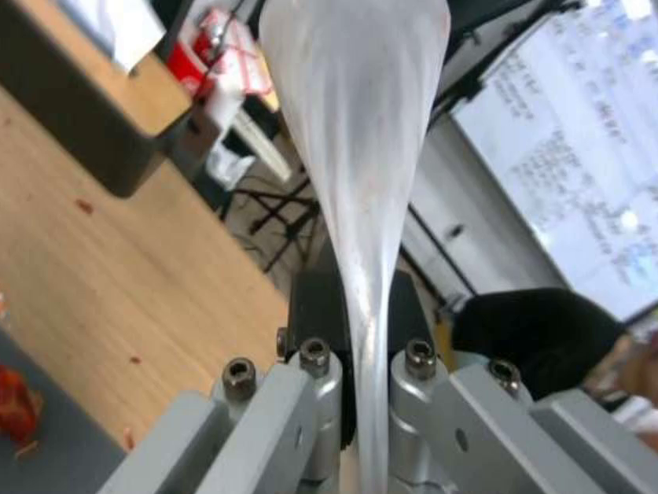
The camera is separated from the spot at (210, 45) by 89.3 centimetres.
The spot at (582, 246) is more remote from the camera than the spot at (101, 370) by 193.9 centimetres.
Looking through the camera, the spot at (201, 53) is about 87.0 centimetres away.
